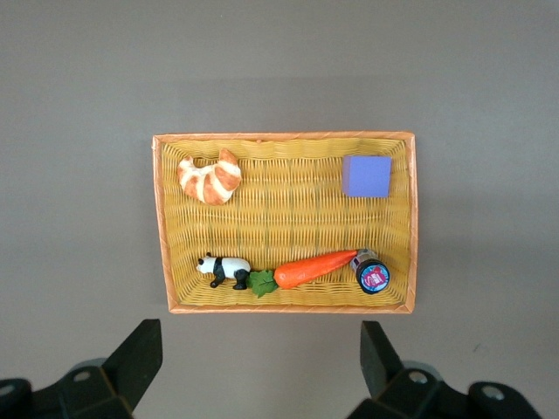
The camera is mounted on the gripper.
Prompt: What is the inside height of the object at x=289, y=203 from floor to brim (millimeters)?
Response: 62

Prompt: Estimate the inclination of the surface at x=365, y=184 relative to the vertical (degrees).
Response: 89

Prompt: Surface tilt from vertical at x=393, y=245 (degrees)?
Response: 29

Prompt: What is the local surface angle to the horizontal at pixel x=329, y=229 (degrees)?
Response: 1

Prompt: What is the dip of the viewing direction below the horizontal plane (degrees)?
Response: 83

